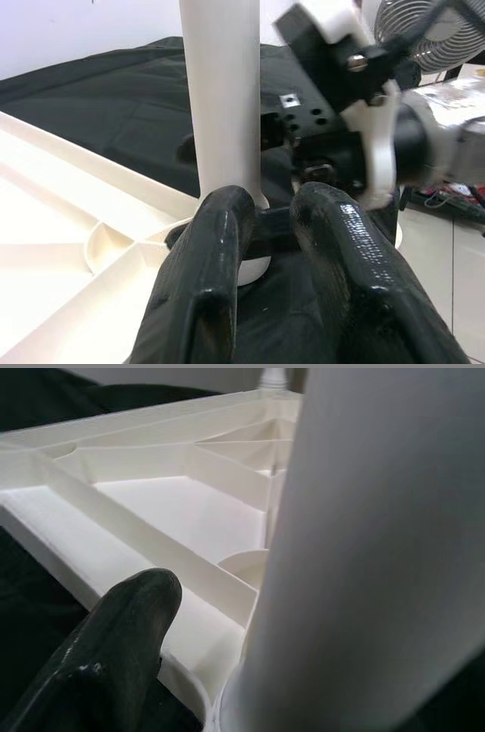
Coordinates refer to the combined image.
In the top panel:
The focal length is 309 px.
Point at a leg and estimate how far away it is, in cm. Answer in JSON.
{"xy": [224, 90], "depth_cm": 13.8}
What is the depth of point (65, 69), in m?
0.49
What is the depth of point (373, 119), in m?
0.14
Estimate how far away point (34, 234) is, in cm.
21.6
